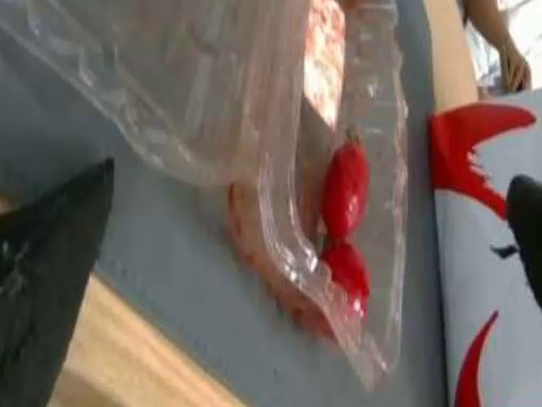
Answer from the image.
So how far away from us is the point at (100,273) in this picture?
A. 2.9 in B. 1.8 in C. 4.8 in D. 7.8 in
C
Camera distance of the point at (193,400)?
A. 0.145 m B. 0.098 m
A
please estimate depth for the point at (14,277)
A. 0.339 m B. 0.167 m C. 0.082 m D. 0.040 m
C
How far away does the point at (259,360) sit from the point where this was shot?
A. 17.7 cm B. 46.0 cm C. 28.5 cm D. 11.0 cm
A
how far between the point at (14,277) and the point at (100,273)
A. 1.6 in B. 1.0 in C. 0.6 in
A
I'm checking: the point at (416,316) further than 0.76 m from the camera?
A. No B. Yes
A
